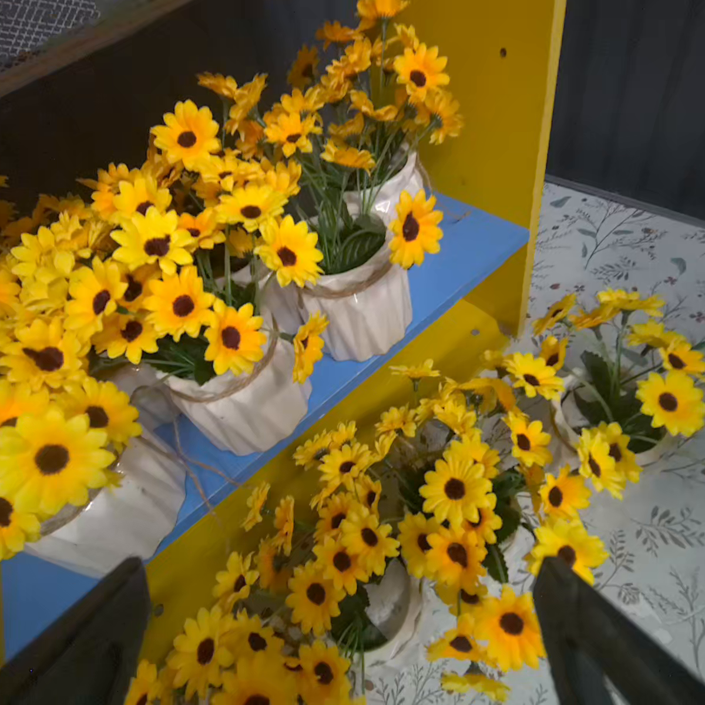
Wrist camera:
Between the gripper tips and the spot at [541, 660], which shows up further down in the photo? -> The spot at [541, 660] is further down in the photo.
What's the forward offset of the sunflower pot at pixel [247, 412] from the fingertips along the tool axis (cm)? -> The sunflower pot at pixel [247, 412] is 14.6 centimetres ahead.
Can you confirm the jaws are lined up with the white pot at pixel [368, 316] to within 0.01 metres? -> no
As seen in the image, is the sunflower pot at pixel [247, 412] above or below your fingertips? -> The sunflower pot at pixel [247, 412] appears above the fingertips in the image.
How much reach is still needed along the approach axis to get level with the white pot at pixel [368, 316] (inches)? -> Around 7.8 inches to go.
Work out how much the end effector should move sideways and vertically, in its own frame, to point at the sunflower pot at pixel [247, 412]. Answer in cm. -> The in-plane displacement from the gripper axis to the sunflower pot at pixel [247, 412] amounts to 5.8 centimetres to the left and 5.8 centimetres down.
